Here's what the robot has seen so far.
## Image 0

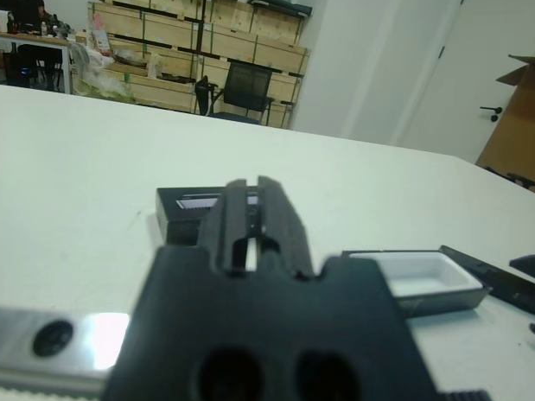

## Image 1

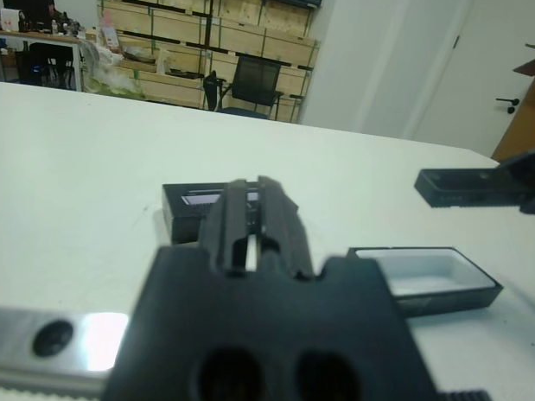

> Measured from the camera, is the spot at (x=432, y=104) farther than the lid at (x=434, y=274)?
yes
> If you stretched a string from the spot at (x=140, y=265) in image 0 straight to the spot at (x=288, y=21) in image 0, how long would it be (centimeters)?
around 310.7 centimetres
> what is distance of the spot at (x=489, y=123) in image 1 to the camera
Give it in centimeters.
around 228.0 centimetres
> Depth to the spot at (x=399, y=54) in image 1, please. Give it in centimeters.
around 258.1 centimetres
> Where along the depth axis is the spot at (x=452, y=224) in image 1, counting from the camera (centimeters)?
around 32.4 centimetres
